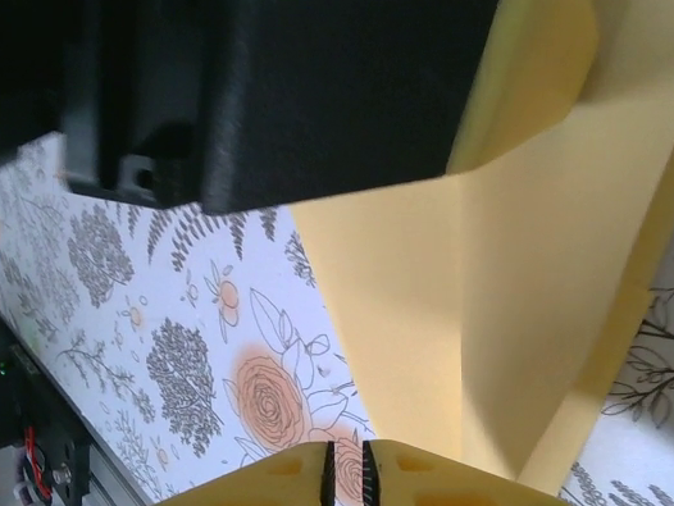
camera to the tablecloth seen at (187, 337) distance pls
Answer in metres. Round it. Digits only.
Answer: 0.22
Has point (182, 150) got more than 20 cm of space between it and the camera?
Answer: No
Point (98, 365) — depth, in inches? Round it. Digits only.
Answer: 11
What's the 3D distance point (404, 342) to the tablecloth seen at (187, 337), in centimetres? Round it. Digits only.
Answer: 11
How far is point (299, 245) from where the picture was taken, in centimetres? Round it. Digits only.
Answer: 16
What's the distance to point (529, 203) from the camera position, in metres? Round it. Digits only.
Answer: 0.11
